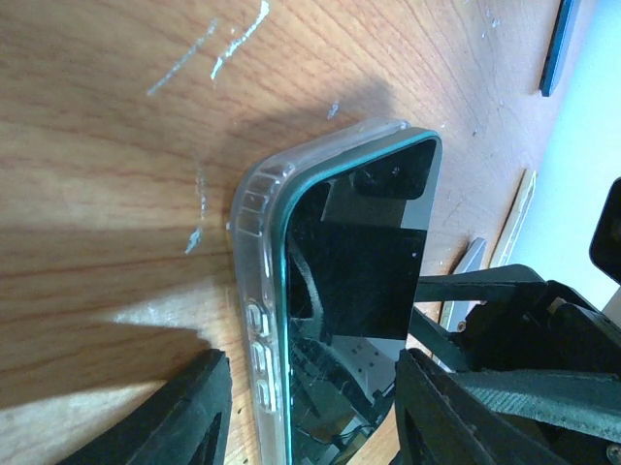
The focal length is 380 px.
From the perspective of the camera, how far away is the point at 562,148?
0.687 metres

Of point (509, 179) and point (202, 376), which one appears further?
point (509, 179)

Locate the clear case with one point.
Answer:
(254, 252)

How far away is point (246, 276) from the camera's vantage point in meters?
0.087

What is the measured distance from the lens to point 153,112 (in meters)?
0.063

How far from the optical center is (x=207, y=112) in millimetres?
72

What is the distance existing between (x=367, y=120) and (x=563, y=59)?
0.407 m

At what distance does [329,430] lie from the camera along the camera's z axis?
4.91 inches

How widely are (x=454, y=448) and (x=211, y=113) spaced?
0.232 feet

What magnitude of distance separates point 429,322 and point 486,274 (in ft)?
0.117

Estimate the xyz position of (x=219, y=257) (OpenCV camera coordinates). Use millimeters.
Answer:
(-20, 5, 86)

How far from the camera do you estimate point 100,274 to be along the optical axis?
0.064 meters

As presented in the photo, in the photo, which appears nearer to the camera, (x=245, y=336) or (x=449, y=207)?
(x=245, y=336)

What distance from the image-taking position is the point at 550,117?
57.9cm

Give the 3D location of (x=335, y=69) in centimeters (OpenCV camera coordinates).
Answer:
(0.7, -4.3, 10.0)

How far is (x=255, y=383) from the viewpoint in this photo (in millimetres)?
105

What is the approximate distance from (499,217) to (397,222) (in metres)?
0.384
